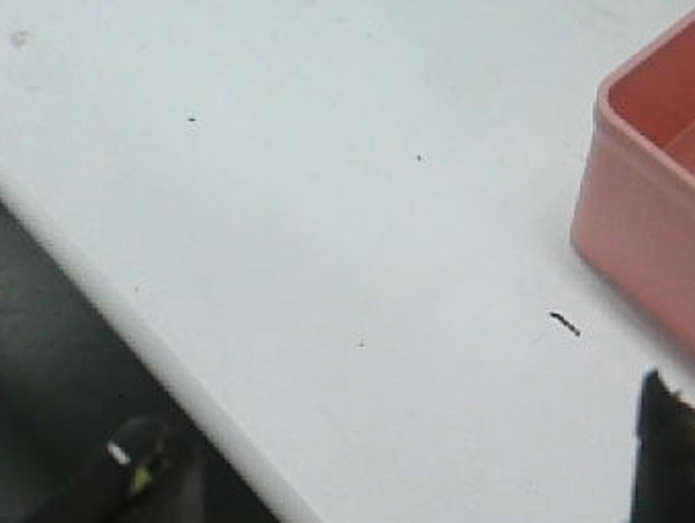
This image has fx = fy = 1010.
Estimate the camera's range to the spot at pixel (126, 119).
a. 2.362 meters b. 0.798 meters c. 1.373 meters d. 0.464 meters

d

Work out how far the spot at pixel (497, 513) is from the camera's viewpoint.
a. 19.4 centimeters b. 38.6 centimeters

b

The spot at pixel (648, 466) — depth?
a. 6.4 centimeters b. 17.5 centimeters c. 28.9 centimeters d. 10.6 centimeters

d

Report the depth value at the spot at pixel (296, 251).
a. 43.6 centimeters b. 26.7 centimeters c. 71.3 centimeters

a

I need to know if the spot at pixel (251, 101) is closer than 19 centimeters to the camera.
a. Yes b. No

b

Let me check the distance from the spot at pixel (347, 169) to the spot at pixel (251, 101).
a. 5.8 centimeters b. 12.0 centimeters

a

